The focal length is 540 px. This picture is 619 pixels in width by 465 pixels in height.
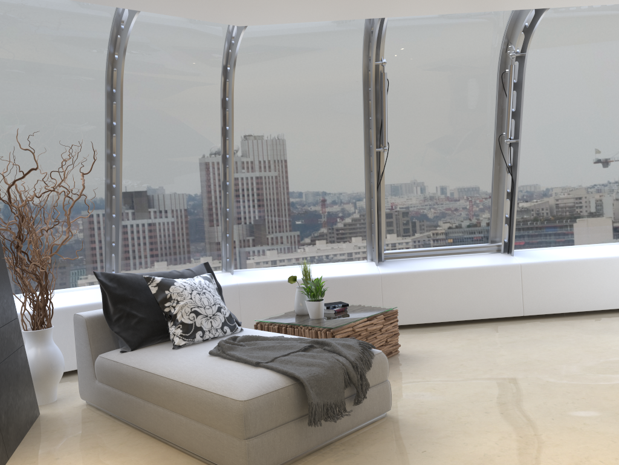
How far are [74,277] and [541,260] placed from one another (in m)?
4.93

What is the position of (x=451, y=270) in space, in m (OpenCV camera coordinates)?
(1.54, 0.42, 5.84)

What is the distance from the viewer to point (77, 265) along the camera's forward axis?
5305 millimetres

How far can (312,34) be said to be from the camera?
535cm

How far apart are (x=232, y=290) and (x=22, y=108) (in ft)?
8.57

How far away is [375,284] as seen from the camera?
5.81m

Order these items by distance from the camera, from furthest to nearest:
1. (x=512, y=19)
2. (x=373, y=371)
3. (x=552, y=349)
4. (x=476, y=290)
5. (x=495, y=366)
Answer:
(x=476, y=290) → (x=512, y=19) → (x=552, y=349) → (x=495, y=366) → (x=373, y=371)

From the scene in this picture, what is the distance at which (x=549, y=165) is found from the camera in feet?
20.0

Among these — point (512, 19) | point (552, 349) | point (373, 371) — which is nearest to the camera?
point (373, 371)

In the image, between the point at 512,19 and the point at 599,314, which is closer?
the point at 512,19

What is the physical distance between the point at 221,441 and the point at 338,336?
5.26ft

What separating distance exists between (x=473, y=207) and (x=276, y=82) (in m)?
2.65

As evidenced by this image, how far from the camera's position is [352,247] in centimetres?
627

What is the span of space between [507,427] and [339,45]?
395cm

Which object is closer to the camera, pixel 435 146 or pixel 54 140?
pixel 54 140

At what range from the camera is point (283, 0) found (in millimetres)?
3983

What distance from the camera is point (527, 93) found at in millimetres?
5831

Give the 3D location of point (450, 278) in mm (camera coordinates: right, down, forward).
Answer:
(1537, 497, 5836)

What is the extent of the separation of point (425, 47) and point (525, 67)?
1021mm

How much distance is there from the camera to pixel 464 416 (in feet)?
10.8

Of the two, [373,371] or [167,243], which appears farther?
[167,243]

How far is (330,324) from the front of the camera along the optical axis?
14.0 feet

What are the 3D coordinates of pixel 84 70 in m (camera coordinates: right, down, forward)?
(-2.03, -1.46, 4.85)
